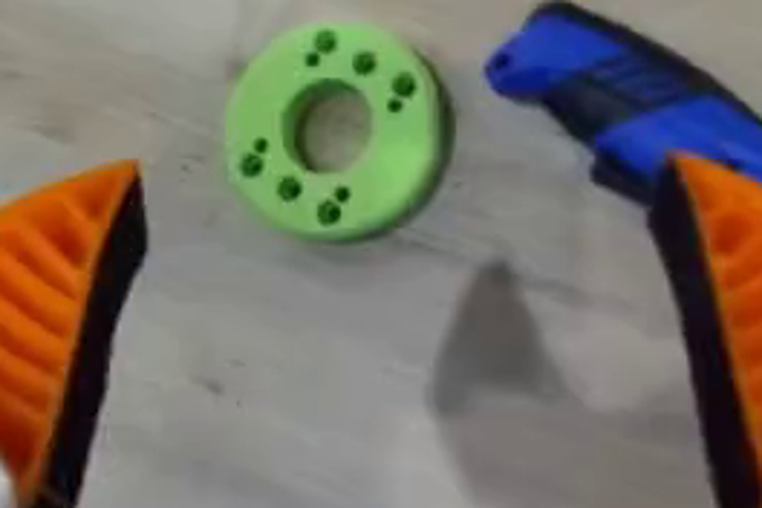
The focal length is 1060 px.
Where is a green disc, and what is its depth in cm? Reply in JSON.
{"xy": [327, 206], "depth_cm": 41.3}
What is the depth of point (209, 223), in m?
0.442
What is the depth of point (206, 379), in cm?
42.8
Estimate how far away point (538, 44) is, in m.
0.380
